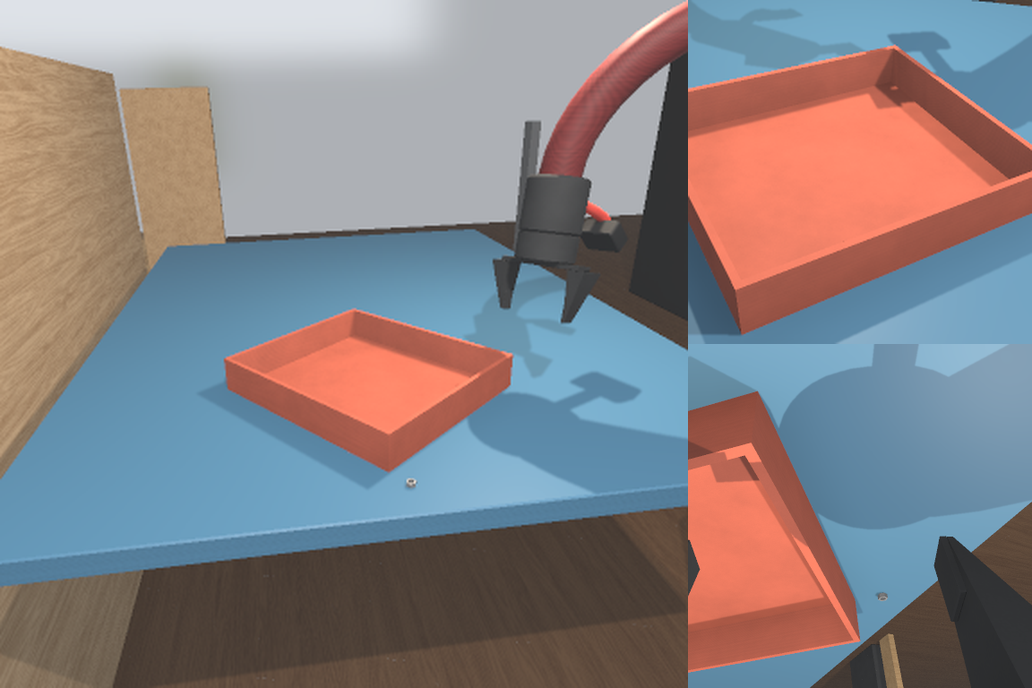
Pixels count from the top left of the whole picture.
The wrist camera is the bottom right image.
The nut near <882, 597> from the tray near <727, 535>, distance?
approx. 188 mm
what is distance of the tray near <727, 535> to the camera
approx. 289 mm
Estimate how far from the lens the nut near <882, 597> is.
approx. 396 mm
how far away is point <726, 498> from the camera in this shot
approx. 257 mm
Report the depth value at point <801, 390>.
approx. 204 mm
camera to point <876, 592> distance pls
approx. 397 mm
What's farther from the viewpoint: point <1017, 539> or point <808, 507>?
point <1017, 539>
Need to know the nearer one: point <835, 400> or point <993, 524>.
point <835, 400>
